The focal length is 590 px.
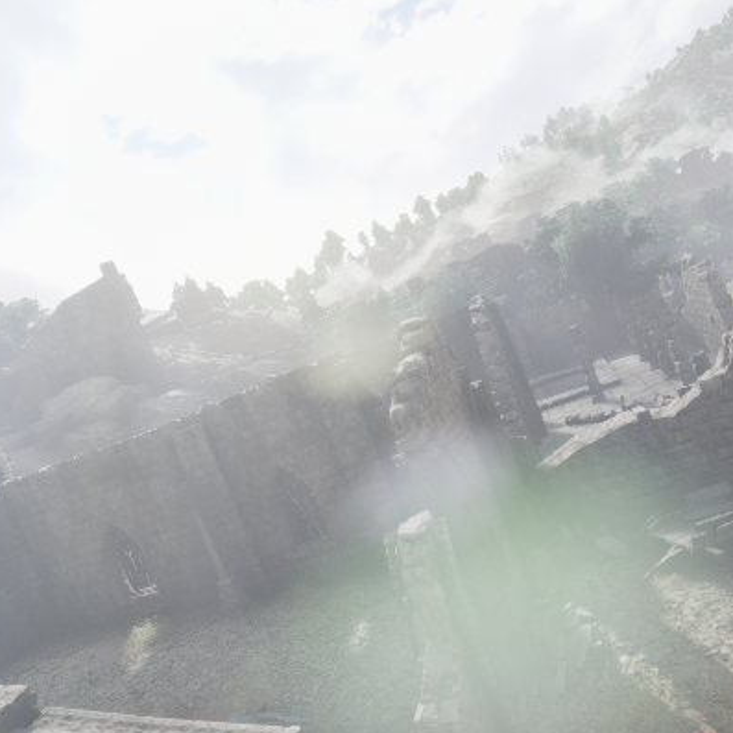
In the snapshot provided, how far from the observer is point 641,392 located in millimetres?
27654

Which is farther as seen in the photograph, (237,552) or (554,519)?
(237,552)

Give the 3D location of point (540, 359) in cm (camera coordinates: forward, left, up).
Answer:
(4555, -1358, 41)

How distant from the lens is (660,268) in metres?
42.7

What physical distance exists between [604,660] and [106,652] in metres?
16.6

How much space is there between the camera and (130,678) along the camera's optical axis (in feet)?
57.1

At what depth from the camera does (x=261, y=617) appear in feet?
61.1

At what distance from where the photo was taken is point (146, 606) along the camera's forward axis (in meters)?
22.3

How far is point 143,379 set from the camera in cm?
5673

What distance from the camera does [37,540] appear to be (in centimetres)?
2342

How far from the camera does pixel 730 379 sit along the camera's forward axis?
1577 cm

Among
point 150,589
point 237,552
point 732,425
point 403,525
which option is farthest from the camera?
point 150,589

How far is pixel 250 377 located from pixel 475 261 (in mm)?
25025

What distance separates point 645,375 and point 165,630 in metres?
25.5

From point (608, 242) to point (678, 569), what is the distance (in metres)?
35.2

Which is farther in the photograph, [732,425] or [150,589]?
[150,589]

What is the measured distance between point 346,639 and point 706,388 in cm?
1205

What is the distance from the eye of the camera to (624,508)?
1697 centimetres

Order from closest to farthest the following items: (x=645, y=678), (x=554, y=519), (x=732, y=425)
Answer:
(x=645, y=678), (x=732, y=425), (x=554, y=519)

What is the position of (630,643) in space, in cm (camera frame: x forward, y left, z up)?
(1165, -551, -579)

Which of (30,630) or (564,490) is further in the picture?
(30,630)

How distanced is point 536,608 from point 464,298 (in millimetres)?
39366

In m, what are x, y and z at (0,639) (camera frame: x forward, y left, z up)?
(22.42, 13.87, -10.48)
